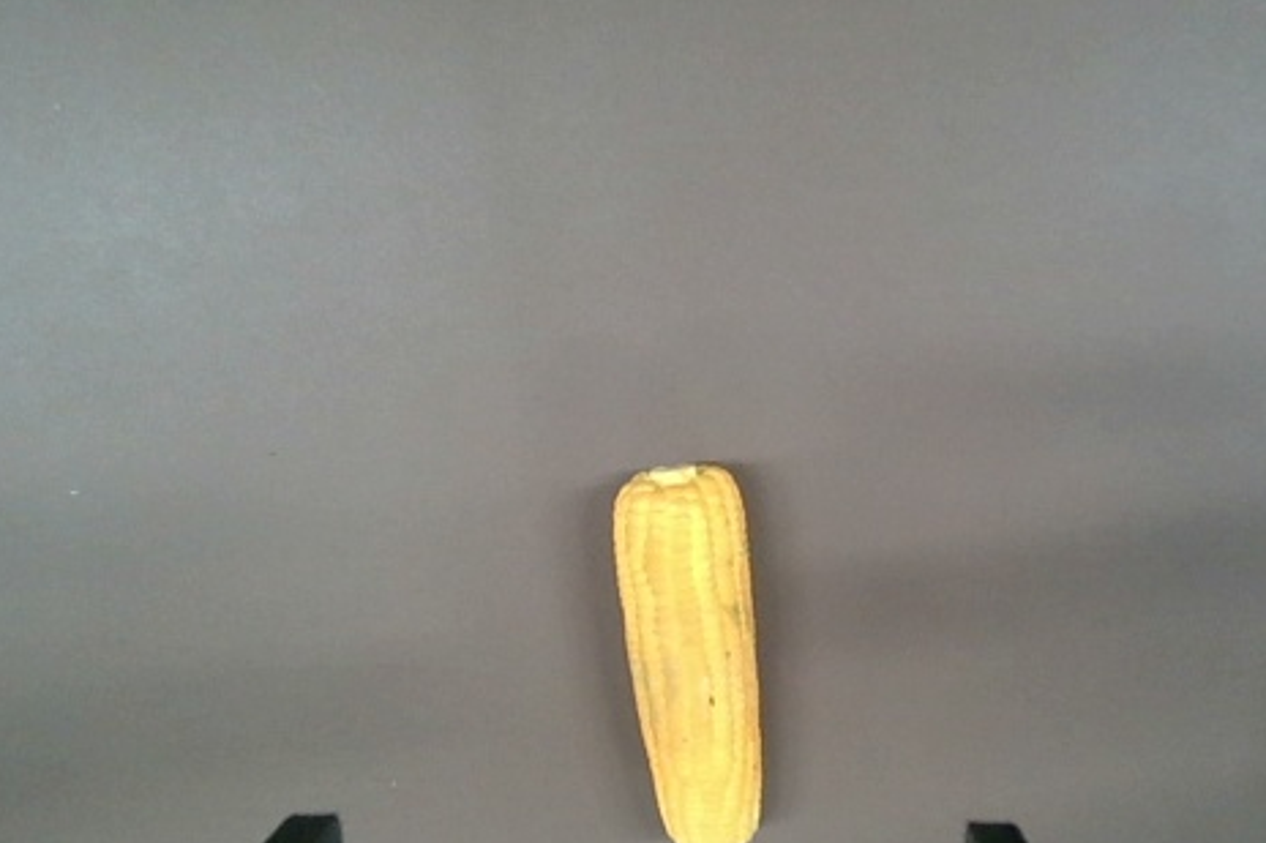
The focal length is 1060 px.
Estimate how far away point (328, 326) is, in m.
0.405
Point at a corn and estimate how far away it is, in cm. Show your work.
Location: (680, 514)
Edges: (630, 669), (755, 658)
Size in the image = √((755 − 630)² + (669 − 658)²) = 125 px
Real size ≈ 4.7 cm
Depth = focal length × real size / size in the image = 1060 × 4.7 / 125 = 39.9 cm
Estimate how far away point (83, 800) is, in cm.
44.0
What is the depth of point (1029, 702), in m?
0.441
